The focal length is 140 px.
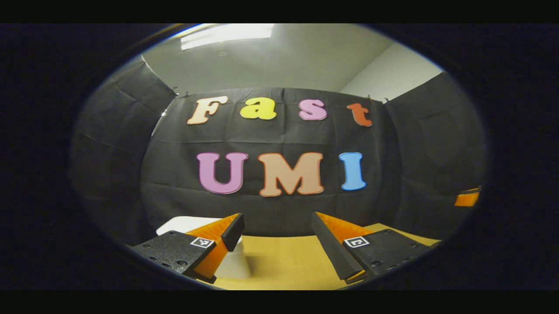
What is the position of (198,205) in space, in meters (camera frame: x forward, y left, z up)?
(0.659, 0.468, -0.308)

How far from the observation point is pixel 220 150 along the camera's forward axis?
730mm

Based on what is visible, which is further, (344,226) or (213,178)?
(213,178)

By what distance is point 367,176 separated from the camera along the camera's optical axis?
677 millimetres

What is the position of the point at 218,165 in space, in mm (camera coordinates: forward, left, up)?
(716, 340, -44)

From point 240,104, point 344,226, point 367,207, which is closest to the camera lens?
point 344,226

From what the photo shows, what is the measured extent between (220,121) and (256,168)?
41.0 centimetres

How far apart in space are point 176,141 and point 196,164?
0.819 ft

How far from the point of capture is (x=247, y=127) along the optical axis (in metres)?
0.77

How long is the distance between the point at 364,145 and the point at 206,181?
97.6cm

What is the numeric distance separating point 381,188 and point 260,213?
28.85 inches

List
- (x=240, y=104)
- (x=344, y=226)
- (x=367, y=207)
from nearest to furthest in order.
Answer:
(x=344, y=226) → (x=367, y=207) → (x=240, y=104)

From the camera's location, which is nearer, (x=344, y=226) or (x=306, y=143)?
(x=344, y=226)

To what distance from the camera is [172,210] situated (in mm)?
612

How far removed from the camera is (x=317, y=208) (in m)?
0.68

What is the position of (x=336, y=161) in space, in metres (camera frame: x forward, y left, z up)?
(0.716, -0.317, -0.016)

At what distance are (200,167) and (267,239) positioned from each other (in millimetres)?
596

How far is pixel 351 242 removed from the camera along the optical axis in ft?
0.21

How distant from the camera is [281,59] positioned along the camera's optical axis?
4.487 feet

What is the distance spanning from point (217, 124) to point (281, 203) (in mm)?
650

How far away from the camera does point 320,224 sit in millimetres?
117

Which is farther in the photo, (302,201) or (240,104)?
(240,104)

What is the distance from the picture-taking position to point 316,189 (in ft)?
2.25
